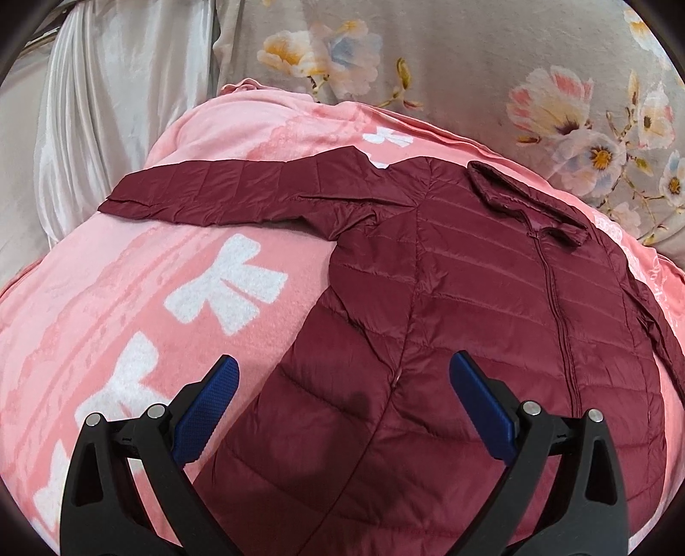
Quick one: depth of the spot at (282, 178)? About 34.1cm.
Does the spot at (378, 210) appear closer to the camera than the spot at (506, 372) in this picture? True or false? False.
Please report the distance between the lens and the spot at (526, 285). About 23.9cm.
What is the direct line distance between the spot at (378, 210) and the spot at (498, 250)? About 15.5cm.
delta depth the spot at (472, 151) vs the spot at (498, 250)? About 20.5cm.
